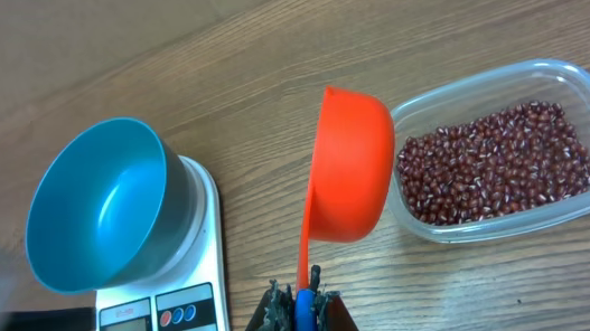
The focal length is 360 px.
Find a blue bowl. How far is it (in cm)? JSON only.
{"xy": [111, 206], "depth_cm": 40.5}
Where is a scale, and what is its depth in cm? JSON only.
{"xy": [161, 313], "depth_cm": 35.8}
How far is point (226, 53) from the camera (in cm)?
49.6
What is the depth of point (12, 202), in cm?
53.8
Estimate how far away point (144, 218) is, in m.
0.388
